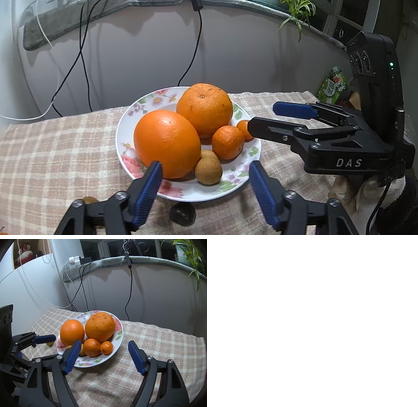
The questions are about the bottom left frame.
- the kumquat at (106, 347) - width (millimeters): 26
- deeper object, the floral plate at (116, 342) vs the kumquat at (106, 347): floral plate
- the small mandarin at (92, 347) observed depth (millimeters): 142
